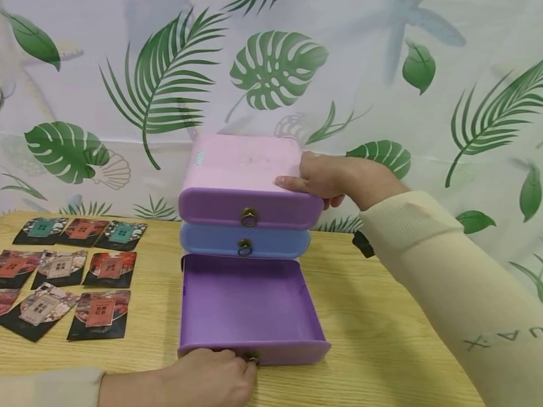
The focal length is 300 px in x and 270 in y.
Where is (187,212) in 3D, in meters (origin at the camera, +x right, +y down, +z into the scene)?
(-0.121, 0.014, 0.428)

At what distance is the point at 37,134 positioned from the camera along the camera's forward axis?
0.48m

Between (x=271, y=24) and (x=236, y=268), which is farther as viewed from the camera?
(x=236, y=268)

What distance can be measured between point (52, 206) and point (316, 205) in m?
0.56

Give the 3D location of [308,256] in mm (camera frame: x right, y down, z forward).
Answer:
(73, 120, 642)

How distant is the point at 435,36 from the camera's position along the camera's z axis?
1.611 ft

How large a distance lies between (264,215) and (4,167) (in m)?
0.53

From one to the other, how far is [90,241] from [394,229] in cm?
53.5

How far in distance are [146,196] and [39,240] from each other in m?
0.23

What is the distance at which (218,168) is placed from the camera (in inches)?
17.71

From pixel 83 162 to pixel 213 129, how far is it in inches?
10.25

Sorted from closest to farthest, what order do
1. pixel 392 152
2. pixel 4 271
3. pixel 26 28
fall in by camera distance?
1. pixel 26 28
2. pixel 4 271
3. pixel 392 152

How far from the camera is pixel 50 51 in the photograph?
402 mm

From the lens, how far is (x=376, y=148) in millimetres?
611

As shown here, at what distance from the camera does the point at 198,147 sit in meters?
0.51

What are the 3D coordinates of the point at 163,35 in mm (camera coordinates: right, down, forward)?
(-157, -273, 423)

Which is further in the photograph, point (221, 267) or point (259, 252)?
point (221, 267)

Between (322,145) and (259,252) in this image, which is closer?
(259,252)

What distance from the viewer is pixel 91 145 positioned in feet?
1.68

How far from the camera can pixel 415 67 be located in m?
0.52

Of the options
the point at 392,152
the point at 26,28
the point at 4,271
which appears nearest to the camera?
the point at 26,28

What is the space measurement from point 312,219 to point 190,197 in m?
0.18

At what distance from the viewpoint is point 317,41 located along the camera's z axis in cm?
47.1
